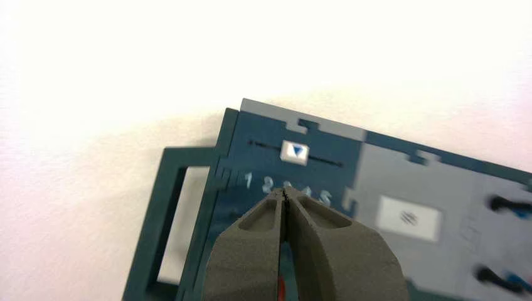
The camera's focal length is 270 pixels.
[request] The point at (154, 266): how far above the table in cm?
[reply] About 8.3 centimetres
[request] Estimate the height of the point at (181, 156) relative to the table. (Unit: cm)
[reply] About 8.7 centimetres
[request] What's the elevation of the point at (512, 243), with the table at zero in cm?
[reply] About 8.9 centimetres
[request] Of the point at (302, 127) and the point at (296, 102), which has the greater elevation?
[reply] The point at (302, 127)
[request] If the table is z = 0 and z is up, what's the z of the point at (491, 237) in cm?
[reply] About 8.8 centimetres
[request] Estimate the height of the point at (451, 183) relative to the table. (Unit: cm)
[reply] About 8.7 centimetres
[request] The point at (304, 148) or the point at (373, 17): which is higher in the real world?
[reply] The point at (304, 148)
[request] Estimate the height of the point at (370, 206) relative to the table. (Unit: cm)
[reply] About 8.7 centimetres
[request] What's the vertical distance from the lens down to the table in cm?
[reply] About 29.1 centimetres
